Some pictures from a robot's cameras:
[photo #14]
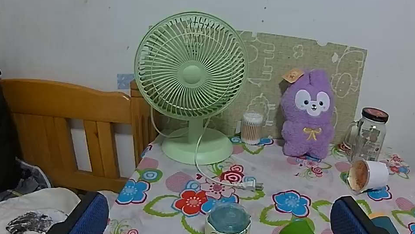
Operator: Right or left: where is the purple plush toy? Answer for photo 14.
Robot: Right
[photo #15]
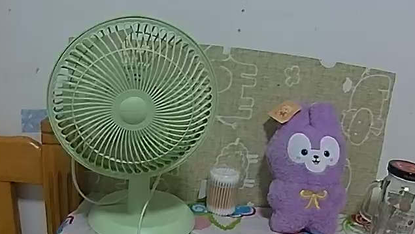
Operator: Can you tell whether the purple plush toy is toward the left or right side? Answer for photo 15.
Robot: Right
